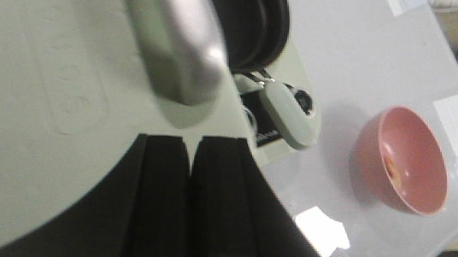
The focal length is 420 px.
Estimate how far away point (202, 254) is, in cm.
7.1
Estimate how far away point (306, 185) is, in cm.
47.8
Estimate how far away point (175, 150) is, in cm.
10.4
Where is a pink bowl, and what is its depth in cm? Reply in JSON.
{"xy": [398, 152], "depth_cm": 55.9}
